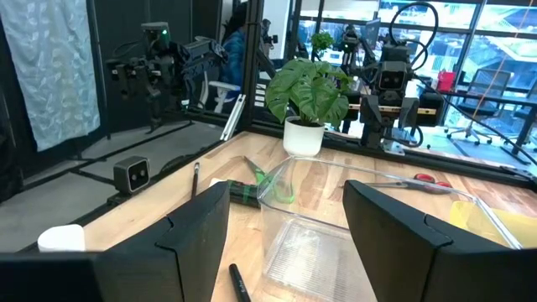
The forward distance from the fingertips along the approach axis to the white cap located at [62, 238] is 0.06 m.
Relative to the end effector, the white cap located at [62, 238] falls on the left.
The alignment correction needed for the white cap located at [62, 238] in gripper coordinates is 0.16 m left and 0.07 m down.
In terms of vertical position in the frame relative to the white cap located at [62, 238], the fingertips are further up.
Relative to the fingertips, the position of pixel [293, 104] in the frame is higher.
